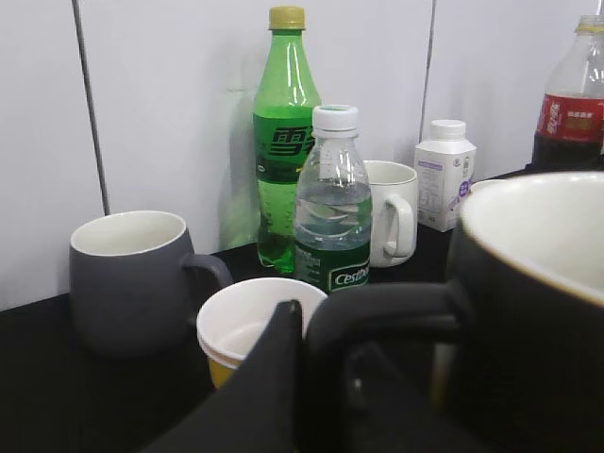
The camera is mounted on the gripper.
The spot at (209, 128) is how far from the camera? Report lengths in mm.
433 mm.
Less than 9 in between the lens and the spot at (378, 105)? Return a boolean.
False
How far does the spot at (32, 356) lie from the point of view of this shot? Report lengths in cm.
32.3 cm.
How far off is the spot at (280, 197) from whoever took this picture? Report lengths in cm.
40.3 cm.
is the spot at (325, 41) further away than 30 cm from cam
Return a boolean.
True
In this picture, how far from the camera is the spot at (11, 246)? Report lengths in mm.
369 mm.
